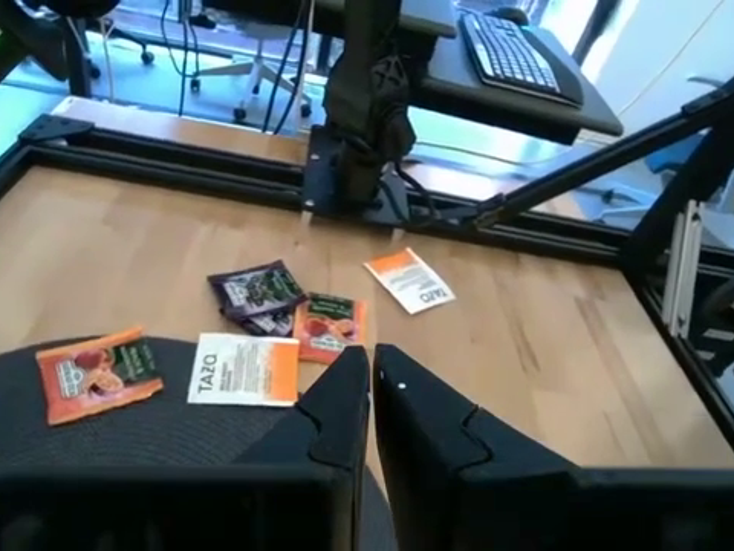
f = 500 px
If the dark packet at pixel (256, 291) and the orange packet at pixel (100, 374) were packed into a tray keeping their left-to-right order from the photo, which end would the orange packet at pixel (100, 374) go in, right or left?
Left.

Cutting a strip off one side of this photo to lose the orange packet at pixel (100, 374) but keep the dark packet at pixel (256, 291), which side should I cut, left or right?
Left.

